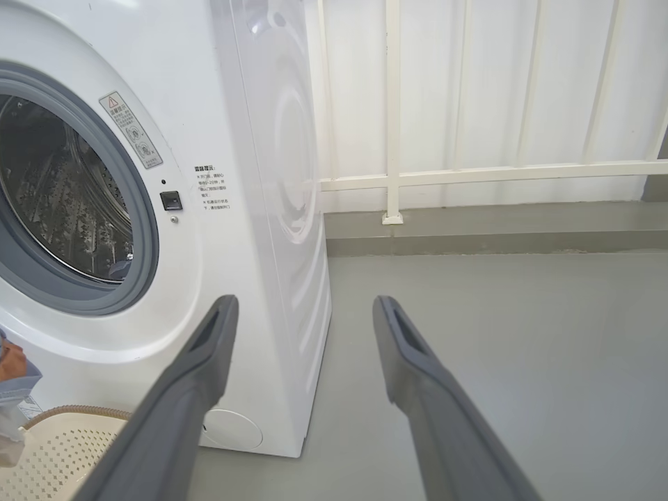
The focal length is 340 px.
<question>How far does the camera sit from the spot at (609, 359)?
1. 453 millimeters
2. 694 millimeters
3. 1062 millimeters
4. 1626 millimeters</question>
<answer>2.</answer>
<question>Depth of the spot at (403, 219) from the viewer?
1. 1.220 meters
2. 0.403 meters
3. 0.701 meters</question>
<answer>1.</answer>
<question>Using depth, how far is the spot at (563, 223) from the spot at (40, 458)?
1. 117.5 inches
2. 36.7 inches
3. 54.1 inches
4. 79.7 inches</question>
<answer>3.</answer>
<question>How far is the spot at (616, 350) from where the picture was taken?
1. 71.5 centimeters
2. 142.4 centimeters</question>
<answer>1.</answer>
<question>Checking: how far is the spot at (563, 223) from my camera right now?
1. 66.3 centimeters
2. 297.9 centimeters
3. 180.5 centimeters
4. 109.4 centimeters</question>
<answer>4.</answer>
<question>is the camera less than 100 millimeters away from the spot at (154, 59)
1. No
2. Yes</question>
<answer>1.</answer>
